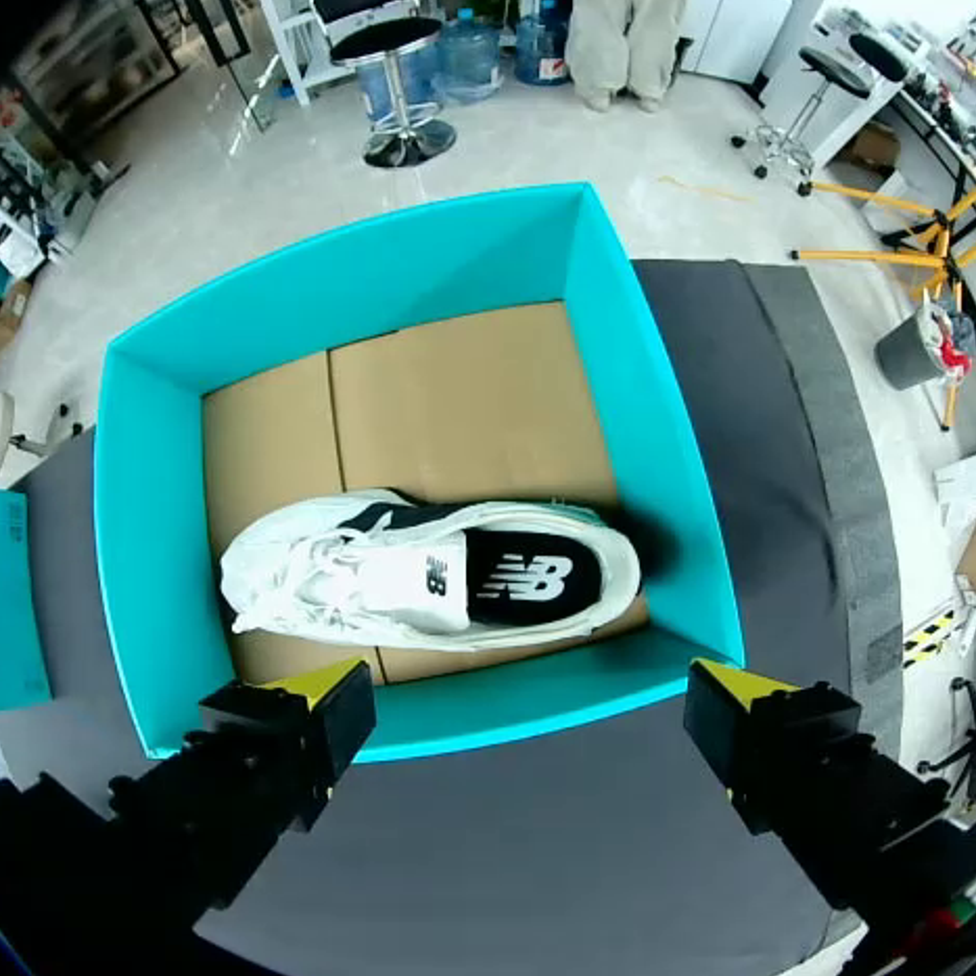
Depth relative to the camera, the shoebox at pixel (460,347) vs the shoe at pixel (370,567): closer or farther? farther
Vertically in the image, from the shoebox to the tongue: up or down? down
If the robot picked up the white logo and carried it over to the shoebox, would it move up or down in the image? up
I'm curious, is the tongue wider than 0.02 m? Yes
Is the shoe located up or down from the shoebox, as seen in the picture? down
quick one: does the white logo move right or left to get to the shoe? left
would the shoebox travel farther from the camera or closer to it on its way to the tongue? closer
